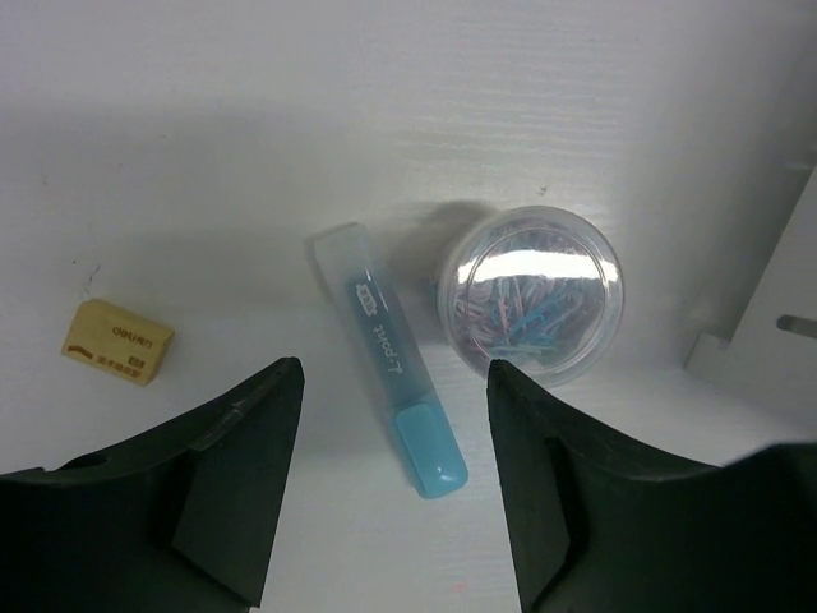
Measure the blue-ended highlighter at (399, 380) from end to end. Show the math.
True size ≈ 11.6 cm
Edge pixels: (338, 230), (445, 493)
Size in the image = √((445 − 338)² + (493 − 230)²) = 284 px
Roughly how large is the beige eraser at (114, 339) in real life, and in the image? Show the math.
True size ≈ 3.4 cm
Edge pixels: (72, 323), (161, 358)
Size in the image = √((161 − 72)² + (358 − 323)²) = 96 px
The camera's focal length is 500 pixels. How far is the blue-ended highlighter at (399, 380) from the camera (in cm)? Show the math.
Distance = focal length × true size ÷ size in the image = 500 × 11.6 ÷ 284 = 20.4 cm
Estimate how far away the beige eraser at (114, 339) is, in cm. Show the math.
Distance = focal length × true size ÷ size in the image = 500 × 3.4 ÷ 96 = 17.7 cm
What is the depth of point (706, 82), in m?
0.20
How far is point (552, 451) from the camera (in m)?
0.08
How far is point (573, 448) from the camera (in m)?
0.08
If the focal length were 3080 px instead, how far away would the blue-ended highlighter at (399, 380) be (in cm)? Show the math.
Distance = focal length × true size ÷ size in the image = 3080 × 11.6 ÷ 284 = 125.8 cm
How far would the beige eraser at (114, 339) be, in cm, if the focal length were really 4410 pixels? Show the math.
Distance = focal length × true size ÷ size in the image = 4410 × 3.4 ÷ 96 = 156.2 cm
